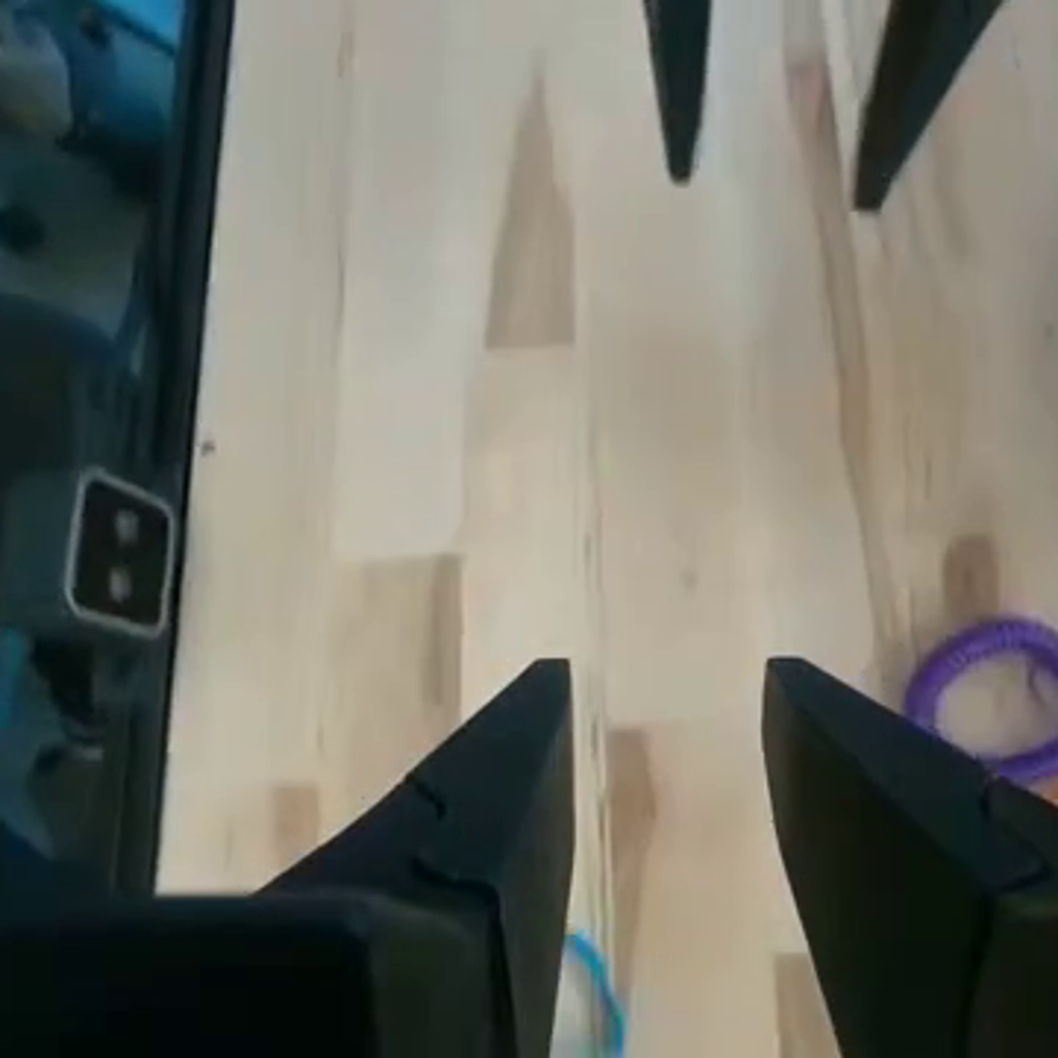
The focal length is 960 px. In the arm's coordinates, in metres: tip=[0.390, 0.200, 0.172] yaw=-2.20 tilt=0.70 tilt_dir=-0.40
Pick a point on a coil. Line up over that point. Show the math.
Coil: at (1009, 692)
Where the gripper would land: (748, 783)
Offset right in the image ≈ 0.075 m
Offset up in the image ≈ 0.025 m
Image right, in the arm's axes = (cos(yaw), sin(yaw)) = (cos(-2.20), sin(-2.20)) = (-0.589, -0.808)
Image up, in the arm's axes = (-sin(yaw), cos(yaw)) = (0.808, -0.589)
Move = offset right × image right + offset up × image up = 0.075 × (-0.589, -0.808) + 0.025 × (0.808, -0.589) = (-0.024, -0.075) m
New position = tip + move = (0.390, 0.200) + (-0.024, -0.075) = (0.366, 0.125) m
Length of the move = √((-0.024)² + (-0.075)²) = 0.079 m
Lined up to begin with (within 0.02 m)? 0.079 ≥ 0.02, so no
